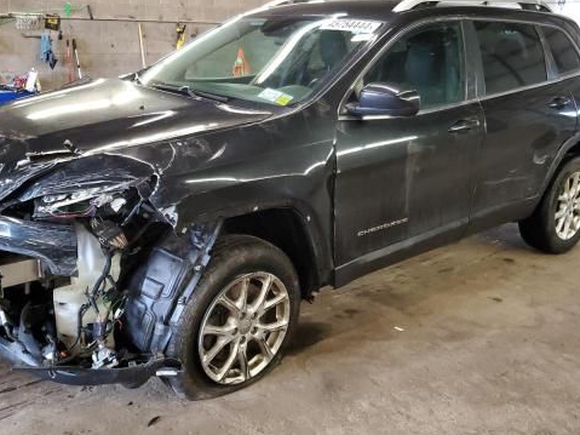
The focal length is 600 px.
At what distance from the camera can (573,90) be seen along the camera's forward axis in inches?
153

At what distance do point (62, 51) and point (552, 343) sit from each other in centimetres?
649

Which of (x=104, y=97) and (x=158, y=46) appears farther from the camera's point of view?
(x=158, y=46)

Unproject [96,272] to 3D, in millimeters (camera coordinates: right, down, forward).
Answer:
(-708, 199, 2173)

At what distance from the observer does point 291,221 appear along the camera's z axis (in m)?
2.57

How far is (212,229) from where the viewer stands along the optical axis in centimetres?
230

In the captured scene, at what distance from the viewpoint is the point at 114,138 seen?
2224 millimetres

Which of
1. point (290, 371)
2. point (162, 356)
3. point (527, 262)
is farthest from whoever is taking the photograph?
point (527, 262)

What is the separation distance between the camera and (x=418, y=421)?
2462 mm

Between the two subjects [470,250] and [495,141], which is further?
[470,250]

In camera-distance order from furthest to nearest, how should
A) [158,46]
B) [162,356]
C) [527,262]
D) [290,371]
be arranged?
[158,46]
[527,262]
[290,371]
[162,356]

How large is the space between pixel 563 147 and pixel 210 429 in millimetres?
2859

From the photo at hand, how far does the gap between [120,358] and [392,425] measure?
3.62 ft

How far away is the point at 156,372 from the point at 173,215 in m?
0.62

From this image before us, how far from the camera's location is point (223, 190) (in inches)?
87.3

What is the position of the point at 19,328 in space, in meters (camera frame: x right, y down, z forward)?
(-0.98, 0.41, 2.16)

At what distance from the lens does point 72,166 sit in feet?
6.77

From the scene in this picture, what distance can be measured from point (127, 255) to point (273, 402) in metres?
0.88

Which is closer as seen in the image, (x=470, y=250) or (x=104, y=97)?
(x=104, y=97)

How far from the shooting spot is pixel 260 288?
2.54 meters

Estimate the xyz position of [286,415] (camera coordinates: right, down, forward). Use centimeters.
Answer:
(-2, 80, 246)

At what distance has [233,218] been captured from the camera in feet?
8.20

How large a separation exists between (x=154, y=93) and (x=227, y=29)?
2.89ft
